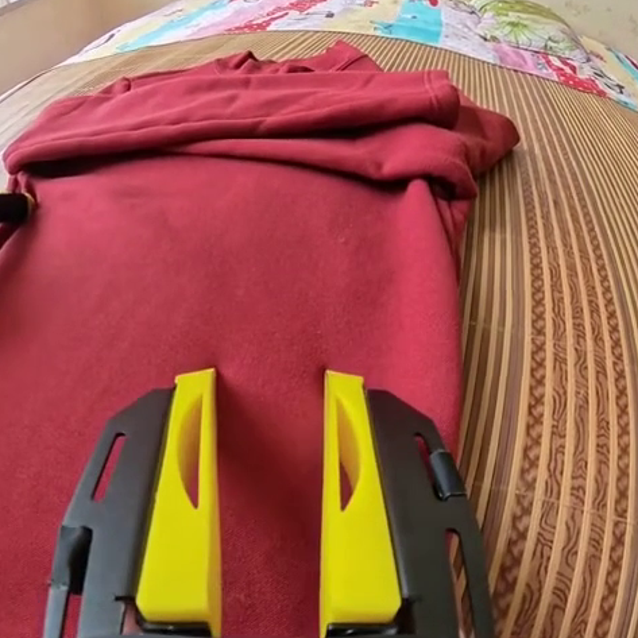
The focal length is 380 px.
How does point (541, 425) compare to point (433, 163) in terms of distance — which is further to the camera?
point (433, 163)

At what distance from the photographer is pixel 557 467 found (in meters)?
0.179

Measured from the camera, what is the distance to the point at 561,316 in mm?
247

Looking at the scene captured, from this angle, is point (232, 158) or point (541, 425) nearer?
point (541, 425)

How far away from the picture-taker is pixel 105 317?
0.223 metres

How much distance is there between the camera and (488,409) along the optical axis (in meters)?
0.203

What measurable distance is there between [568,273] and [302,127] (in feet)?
0.850

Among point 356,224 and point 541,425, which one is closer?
point 541,425

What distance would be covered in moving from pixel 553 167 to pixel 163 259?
16.24 inches

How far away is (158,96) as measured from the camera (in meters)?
0.407

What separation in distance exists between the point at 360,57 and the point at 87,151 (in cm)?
36.4

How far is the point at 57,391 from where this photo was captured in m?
0.187

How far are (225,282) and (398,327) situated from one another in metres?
0.111

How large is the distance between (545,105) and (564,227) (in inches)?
13.84

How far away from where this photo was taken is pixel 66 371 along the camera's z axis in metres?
0.197

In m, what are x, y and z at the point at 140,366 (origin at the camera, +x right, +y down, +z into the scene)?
(-0.101, 0.025, 0.200)

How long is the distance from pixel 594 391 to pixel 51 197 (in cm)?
47.8

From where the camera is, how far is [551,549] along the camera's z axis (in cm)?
15.2

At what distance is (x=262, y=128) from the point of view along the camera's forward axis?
1.123 ft

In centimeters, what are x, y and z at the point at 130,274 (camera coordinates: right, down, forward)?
(-13.1, -3.5, 24.7)

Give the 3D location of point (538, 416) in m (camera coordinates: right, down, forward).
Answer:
(0.131, 0.051, 0.200)
